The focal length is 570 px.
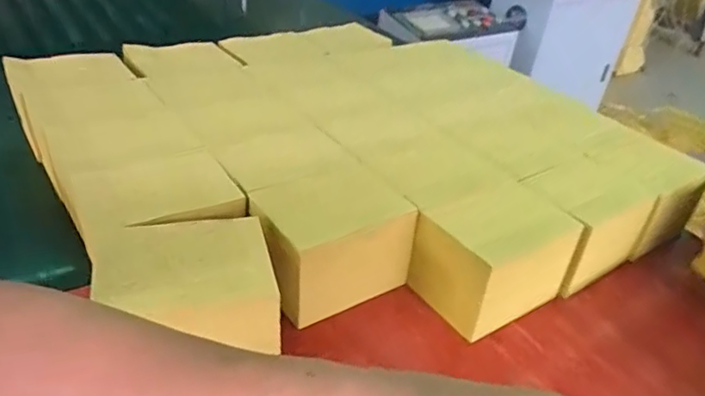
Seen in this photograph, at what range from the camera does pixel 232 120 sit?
29.75 inches

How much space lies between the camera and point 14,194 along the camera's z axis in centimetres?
87.5

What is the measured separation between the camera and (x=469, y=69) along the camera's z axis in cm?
99.5

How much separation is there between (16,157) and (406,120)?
588 millimetres

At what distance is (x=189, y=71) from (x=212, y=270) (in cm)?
45.8

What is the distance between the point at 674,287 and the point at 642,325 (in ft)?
0.322

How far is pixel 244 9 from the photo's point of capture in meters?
2.615

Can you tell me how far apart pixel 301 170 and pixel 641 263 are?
1.681 feet

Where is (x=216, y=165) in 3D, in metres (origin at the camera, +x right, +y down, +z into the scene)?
(-0.162, -0.038, 0.676)

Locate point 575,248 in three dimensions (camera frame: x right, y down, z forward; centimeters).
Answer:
(26.9, 6.1, 68.5)

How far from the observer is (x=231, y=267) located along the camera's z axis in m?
0.540

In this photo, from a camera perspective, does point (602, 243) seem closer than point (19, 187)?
Yes

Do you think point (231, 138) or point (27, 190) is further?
point (27, 190)

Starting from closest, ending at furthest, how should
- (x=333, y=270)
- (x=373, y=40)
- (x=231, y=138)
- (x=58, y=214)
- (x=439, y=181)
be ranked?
(x=333, y=270) → (x=231, y=138) → (x=439, y=181) → (x=58, y=214) → (x=373, y=40)

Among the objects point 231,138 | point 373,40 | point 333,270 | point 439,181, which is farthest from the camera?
point 373,40

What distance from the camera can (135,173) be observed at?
654 mm

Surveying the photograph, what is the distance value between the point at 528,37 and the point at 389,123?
1.785 m

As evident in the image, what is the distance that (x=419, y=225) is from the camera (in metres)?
0.656

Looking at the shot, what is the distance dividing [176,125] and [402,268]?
0.346m

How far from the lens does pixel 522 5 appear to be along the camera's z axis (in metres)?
2.408

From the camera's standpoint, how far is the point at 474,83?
0.958 metres

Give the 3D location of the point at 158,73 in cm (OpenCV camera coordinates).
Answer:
(-30.2, -19.4, 88.4)

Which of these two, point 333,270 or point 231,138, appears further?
point 231,138
